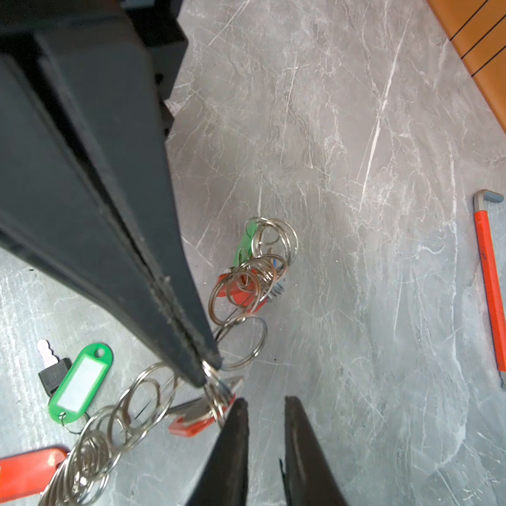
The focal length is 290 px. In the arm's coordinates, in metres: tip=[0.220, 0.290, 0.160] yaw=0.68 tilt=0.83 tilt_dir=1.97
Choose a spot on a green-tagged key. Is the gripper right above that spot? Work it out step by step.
Green-tagged key: at (80, 382)
Going straight down, the gripper lands at: (208, 375)
Offset right in the picture ≈ -0.086 m
Offset up in the picture ≈ -0.001 m
Picture right, in the arm's axes = (cos(yaw), sin(yaw)) = (cos(0.68), sin(0.68)) = (0.778, 0.629)
Picture up, in the arm's axes = (-sin(yaw), cos(yaw)) = (-0.629, 0.778)
Move = offset right × picture right + offset up × picture up = -0.086 × (0.778, 0.629) + (-0.001) × (-0.629, 0.778) = (-0.066, -0.055) m
Goal = tip + move = (0.220, 0.290) + (-0.066, -0.055) = (0.154, 0.235) m
Length of the move = √((-0.066)² + (-0.055)²) = 0.086 m
Lined up (within 0.02 m)? 0.086 ≥ 0.02, so no
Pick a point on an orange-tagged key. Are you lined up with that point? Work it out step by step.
Orange-tagged key: at (19, 474)
Going straight down, the gripper lands at: (208, 375)
Offset right in the picture ≈ -0.113 m
Offset up in the picture ≈ -0.050 m
Picture right, in the arm's axes = (cos(yaw), sin(yaw)) = (cos(0.68), sin(0.68)) = (0.778, 0.629)
Picture up, in the arm's axes = (-sin(yaw), cos(yaw)) = (-0.629, 0.778)
Move = offset right × picture right + offset up × picture up = -0.113 × (0.778, 0.629) + (-0.050) × (-0.629, 0.778) = (-0.056, -0.110) m
Goal = tip + move = (0.220, 0.290) + (-0.056, -0.110) = (0.164, 0.180) m
Length of the move = √((-0.056)² + (-0.110)²) = 0.123 m
Lined up (within 0.02 m)? 0.123 ≥ 0.02, so no
